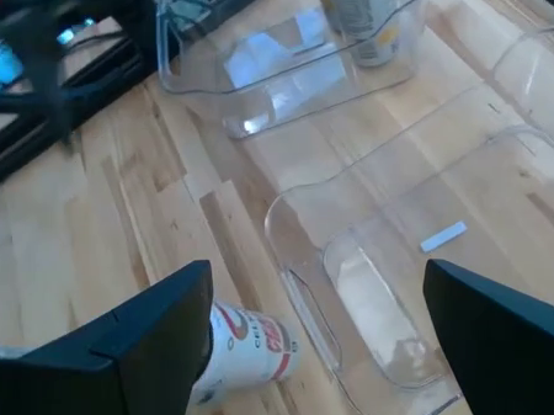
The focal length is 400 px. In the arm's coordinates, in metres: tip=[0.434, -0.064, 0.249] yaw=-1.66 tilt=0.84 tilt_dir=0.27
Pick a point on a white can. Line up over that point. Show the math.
White can: at (255, 355)
Going straight down, the gripper lands at: (411, 344)
Offset right in the image: about -0.092 m
Offset up in the image: about -0.011 m
Image right, in the arm's axes = (cos(yaw), sin(yaw)) = (cos(-1.66), sin(-1.66)) = (-0.089, -0.996)
Image up, in the arm's axes = (-sin(yaw), cos(yaw)) = (0.996, -0.089)
Move = offset right * image right + offset up * image up = -0.092 * (-0.089, -0.996) + (-0.011) * (0.996, -0.089) = (-0.003, 0.093) m
Target = tip + move = (0.434, -0.064) + (-0.003, 0.093) = (0.431, 0.029) m
Length of the move = sqrt((-0.003)^2 + 0.093^2) = 0.093 m
Lined up to begin with (within 0.02 m)? 0.093 >= 0.02, so no
